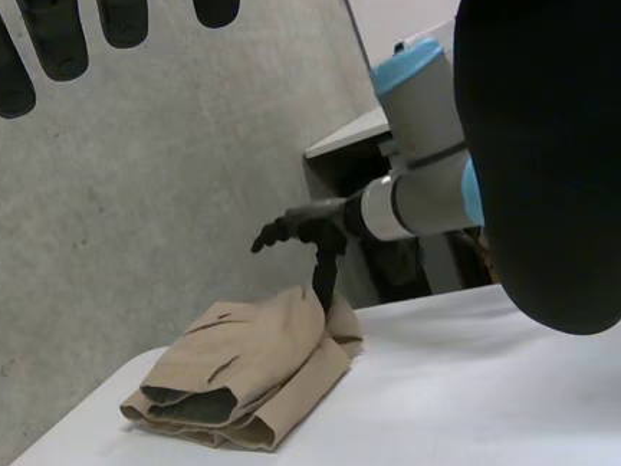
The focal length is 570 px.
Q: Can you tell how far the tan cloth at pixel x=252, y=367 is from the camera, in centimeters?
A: 55.2 centimeters
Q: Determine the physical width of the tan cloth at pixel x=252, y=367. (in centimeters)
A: 20.3 centimeters
